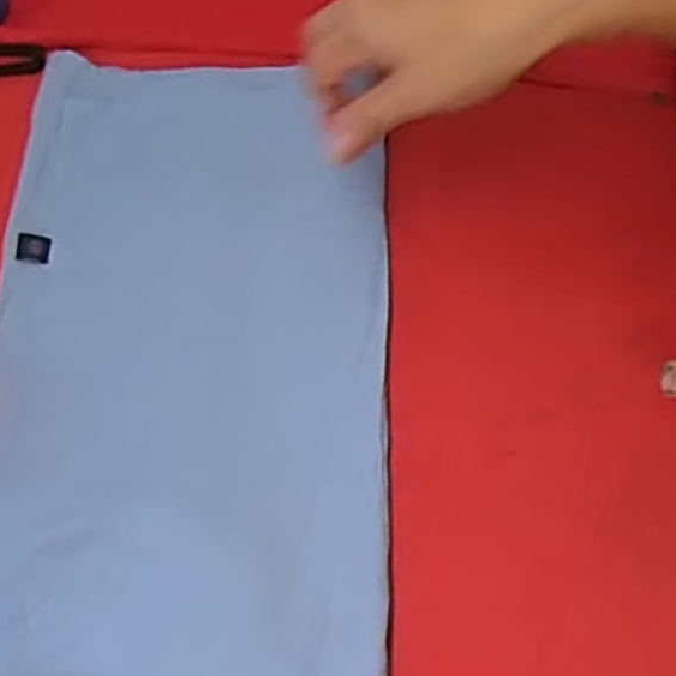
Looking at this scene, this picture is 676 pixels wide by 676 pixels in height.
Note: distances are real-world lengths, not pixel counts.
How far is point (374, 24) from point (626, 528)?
248 millimetres

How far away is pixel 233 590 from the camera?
1.288 feet

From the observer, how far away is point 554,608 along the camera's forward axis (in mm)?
412

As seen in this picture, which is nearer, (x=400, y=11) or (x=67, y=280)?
(x=400, y=11)

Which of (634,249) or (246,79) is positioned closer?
(634,249)

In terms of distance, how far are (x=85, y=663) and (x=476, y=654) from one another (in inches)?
6.60

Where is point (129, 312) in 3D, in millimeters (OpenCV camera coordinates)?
(-105, -12, 466)

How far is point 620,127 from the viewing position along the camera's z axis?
0.523 m

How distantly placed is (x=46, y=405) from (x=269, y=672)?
0.171 metres

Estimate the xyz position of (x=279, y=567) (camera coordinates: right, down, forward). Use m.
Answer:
(-0.026, 0.100, 0.399)

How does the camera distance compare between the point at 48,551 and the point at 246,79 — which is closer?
the point at 48,551

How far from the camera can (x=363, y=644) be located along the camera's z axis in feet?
1.272

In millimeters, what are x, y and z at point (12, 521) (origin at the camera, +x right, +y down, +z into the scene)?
(-150, 85, 421)

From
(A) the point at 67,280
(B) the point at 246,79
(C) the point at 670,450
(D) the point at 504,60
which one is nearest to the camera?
(D) the point at 504,60

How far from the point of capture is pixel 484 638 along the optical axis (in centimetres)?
40.9

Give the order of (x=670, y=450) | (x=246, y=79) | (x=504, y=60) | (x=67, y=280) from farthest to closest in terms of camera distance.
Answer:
(x=246, y=79), (x=67, y=280), (x=670, y=450), (x=504, y=60)

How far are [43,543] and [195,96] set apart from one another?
26.3 centimetres

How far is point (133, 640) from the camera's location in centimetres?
38.1

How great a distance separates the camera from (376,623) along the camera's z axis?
15.46 inches

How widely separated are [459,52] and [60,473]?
25.8cm

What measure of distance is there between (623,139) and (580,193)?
0.146 ft

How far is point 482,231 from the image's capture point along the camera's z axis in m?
0.490

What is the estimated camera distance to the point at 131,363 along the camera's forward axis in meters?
0.453
